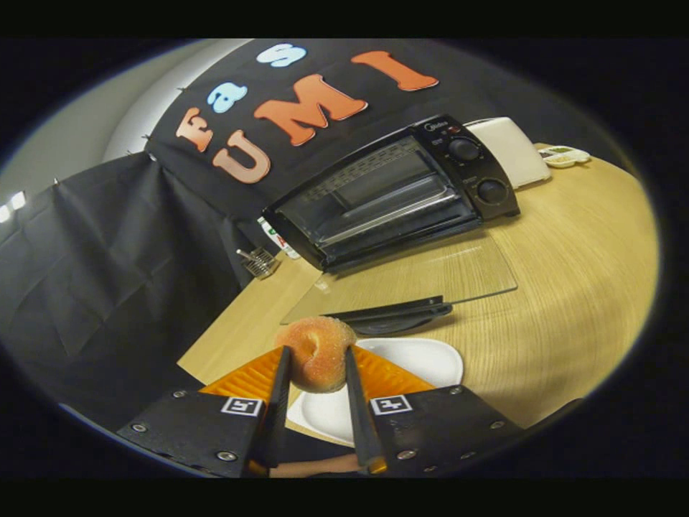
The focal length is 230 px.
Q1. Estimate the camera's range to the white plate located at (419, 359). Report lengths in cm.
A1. Somewhere near 17.9 centimeters.

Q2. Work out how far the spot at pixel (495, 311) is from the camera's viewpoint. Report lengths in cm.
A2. Its depth is about 17.0 centimeters.

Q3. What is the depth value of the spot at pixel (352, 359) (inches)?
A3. Estimated at 4.8 inches.

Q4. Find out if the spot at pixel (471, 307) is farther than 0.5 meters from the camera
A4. no

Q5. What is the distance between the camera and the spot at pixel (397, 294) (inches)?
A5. The depth is 11.2 inches.

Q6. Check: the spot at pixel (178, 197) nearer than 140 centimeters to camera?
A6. yes

